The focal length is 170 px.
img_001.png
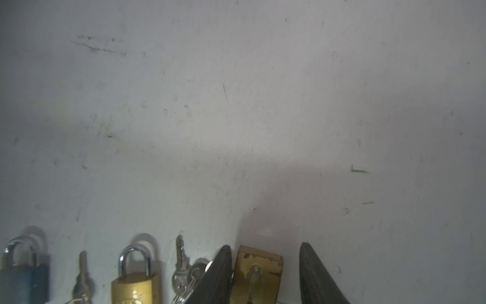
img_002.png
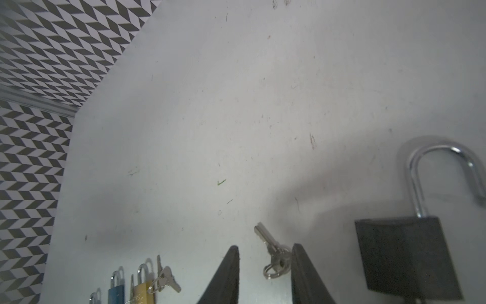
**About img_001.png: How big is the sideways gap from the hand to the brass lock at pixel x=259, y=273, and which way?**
0.1 cm left

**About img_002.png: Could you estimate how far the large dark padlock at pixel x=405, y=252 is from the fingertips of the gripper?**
6.8 cm

